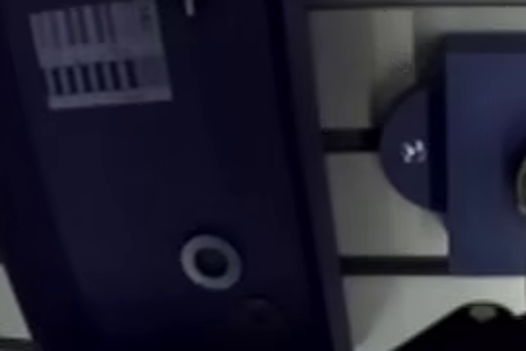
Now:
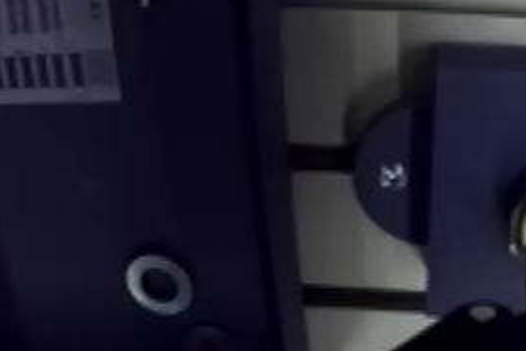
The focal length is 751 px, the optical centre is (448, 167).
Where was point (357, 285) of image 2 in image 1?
[388, 253]
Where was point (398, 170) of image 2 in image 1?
[418, 146]
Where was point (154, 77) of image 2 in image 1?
[201, 76]
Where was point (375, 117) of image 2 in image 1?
[395, 101]
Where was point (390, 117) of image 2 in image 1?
[409, 100]
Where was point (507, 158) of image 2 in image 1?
[512, 129]
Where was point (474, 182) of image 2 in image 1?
[484, 151]
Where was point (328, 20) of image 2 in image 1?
[351, 19]
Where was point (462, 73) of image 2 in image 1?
[468, 57]
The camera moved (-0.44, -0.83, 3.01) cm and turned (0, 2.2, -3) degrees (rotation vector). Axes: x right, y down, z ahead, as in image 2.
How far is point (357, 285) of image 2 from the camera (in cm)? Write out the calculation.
In image 1: (388, 253)
Lens distortion: small
With the camera's turn undone = (388, 253) rotated by (0, -2.2, 3) degrees = (354, 249)
Disparity in y = 249 - 285 = -36 px
Pixels from centre = 249 - 167 = 82 px
Depth = (focal length * move down - pixels from centre * move ahead) / disparity = (751 * (-0.83) - 82 * 3.01) / (-36) = (-623.33 - 246.82) / (-36) = -870.15 / (-36) = 24.2 cm
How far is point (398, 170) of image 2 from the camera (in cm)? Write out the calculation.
In image 1: (418, 146)
Lens distortion: small
With the camera's turn undone = (418, 146) rotated by (0, -2.2, 3) degrees = (390, 144)
Disparity in y = 144 - 170 = -26 px
Pixels from centre = 144 - 167 = -23 px
Depth = (focal length * move down - pixels from centre * move ahead) / disparity = (751 * (-0.83) - (-23) * 3.01) / (-26) = (-623.33 - (-69.23)) / (-26) = -554.1 / (-26) = 21.3 cm
